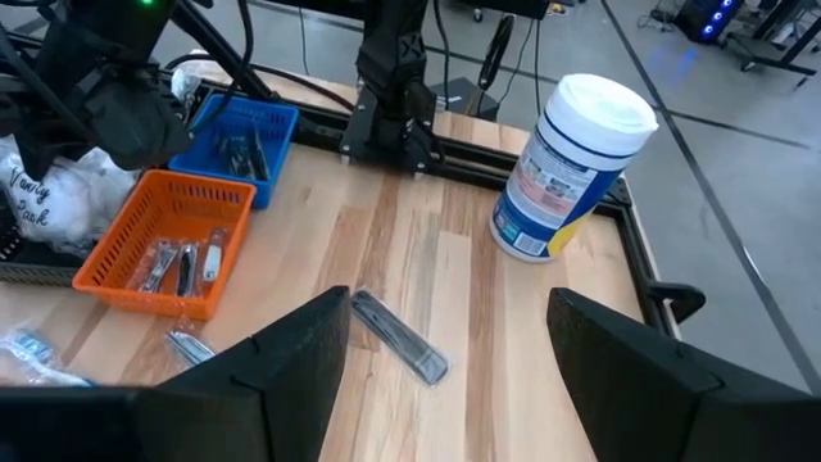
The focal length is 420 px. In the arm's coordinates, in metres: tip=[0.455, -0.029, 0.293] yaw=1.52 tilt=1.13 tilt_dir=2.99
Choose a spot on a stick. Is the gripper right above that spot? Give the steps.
Stick: at (400, 336)
Where the gripper would land: below the picture
Error right in the picture ≈ 0.042 m
Error up in the picture ≈ 0.156 m
Picture right, in the arm's axes = (cos(yaw), sin(yaw)) = (cos(1.52), sin(1.52)) = (0.051, 0.999)
Picture up, in the arm's axes = (-sin(yaw), cos(yaw)) = (-0.999, 0.051)
Move = error right × picture right + error up × picture up = 0.042 × (0.051, 0.999) + 0.156 × (-0.999, 0.051) = (-0.154, 0.050) m
Target = tip + move = (0.455, -0.029) + (-0.154, 0.050) = (0.301, 0.021) m
Distance to move = √((-0.154)² + 0.050²) = 0.162 m
Lined up (within 0.02 m)? 0.162 ≥ 0.02, so no
